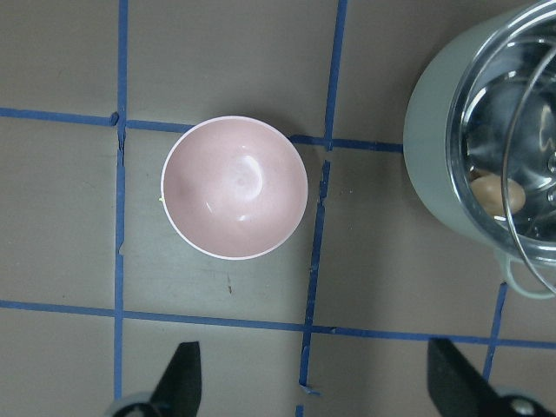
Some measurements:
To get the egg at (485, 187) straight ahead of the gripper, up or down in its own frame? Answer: up
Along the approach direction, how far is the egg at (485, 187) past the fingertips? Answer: 26.5 cm
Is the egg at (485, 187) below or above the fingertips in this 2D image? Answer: above
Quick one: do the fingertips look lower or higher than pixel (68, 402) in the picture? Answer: higher
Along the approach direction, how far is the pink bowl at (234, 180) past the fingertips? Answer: 31.5 cm
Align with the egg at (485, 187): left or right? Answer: right
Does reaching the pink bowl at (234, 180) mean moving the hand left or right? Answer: left
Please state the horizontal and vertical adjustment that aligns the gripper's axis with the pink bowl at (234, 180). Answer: left 6.5 cm / up 5.9 cm
